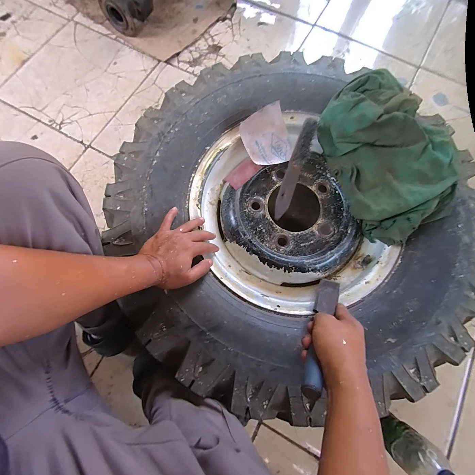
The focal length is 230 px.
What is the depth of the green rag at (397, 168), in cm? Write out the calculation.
Edges: (354, 77), (436, 220)
Actual span across the line of sight ≈ 33.3 cm
Span in pixels = sqrt((436 - 354)^2 + (220 - 77)^2) = 165 px
Depth = focal length * actual span / span in pixels = 230 * 33.3 / 165 = 46.4 cm
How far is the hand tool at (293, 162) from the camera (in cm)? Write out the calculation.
Edges: (313, 118), (275, 220)
Actual span across the line of sight ≈ 23.3 cm
Span in pixels = sqrt((313 - 275)^2 + (220 - 118)^2) = 109 px
Depth = focal length * actual span / span in pixels = 230 * 23.3 / 109 = 49.2 cm
